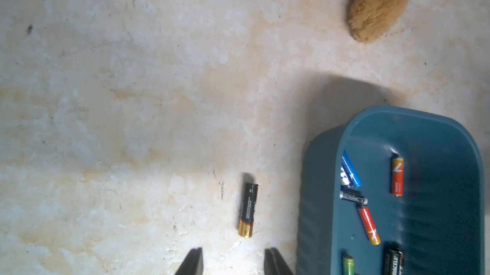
Prompt: So if I just push forward from here, do I pass within 4 cm of the dark battery located at (251,188)? Return a boolean.
Response: true

Prompt: What distance along the pointing axis separates the jaws from the teal storage box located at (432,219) (centimetres)? Number only.
Response: 9.2

Prompt: From the tips of the fingers, how far forward along the approach axis is the orange battery located at (396,179) (centimetres)? Number only.
Response: 12.5

Prompt: What forward distance along the approach axis separates the fingertips from the dark battery located at (251,188) (centimetres)? Number only.
Response: 8.5

Prompt: What two moves in the plane perpendicular to the gripper's axis would put the TCP in line with the green battery located at (348,262) (centimetres)?
Response: 12.1 to the right, then 10.7 down

Prompt: How much do the fingers need to go left or right to get in line with the teal storage box (centimetres)?
Response: 21.7 to the right

Prompt: Figure out whether the orange battery located at (396,179) lies left or right of the hand.
Response: right

